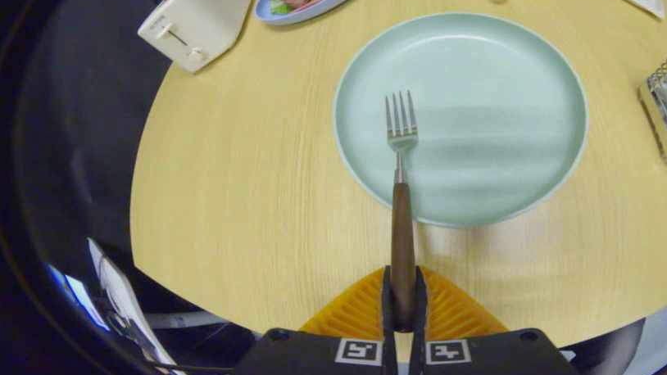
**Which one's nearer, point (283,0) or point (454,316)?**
point (454,316)

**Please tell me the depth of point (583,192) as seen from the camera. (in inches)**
5.1 inches

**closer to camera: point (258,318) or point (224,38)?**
point (258,318)

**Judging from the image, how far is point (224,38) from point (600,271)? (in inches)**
21.6 inches

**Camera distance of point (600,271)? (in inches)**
4.3 inches

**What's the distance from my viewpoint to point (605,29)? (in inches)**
4.5 inches

